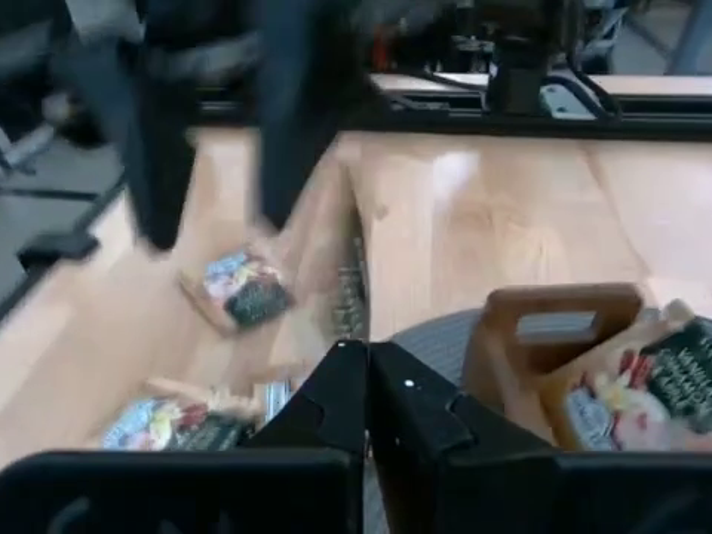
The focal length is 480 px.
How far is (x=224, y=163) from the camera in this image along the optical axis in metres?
0.47

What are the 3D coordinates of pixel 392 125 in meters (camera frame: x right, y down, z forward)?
(0.037, -0.147, 0.507)

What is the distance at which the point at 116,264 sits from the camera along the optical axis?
1.138 ft

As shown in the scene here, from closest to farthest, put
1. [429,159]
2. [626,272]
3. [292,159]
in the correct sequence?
[292,159], [626,272], [429,159]

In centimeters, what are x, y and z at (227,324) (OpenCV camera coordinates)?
(-8.1, 3.6, 29.8)

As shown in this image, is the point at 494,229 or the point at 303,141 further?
the point at 494,229

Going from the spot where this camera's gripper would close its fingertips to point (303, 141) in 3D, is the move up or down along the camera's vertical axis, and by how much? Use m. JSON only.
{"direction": "up", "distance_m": 0.061}

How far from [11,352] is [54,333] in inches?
1.03

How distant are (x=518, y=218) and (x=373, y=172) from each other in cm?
13.5

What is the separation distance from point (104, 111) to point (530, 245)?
0.972ft

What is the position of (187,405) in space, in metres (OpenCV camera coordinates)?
(-0.089, 0.073, 0.248)

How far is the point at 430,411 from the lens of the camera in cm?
7.1

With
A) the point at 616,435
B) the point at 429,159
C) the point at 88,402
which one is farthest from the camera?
the point at 429,159

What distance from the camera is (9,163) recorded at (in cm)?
224.7

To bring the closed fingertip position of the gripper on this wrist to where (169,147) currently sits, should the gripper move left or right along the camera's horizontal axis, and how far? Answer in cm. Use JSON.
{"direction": "left", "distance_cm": 7.4}

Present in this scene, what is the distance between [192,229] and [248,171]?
0.10m

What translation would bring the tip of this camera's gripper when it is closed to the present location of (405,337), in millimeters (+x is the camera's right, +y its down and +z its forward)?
(27, 22, 181)

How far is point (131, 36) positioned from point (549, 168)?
0.38 m

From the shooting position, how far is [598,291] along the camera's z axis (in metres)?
0.23

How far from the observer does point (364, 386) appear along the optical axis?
8.1 cm

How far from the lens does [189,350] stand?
0.932 ft

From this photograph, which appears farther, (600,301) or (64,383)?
(64,383)

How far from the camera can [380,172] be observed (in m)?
0.45

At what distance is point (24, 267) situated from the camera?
349 mm

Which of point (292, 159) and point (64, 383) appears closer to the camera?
point (292, 159)

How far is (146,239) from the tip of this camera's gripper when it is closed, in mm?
90

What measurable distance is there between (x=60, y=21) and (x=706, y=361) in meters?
0.28
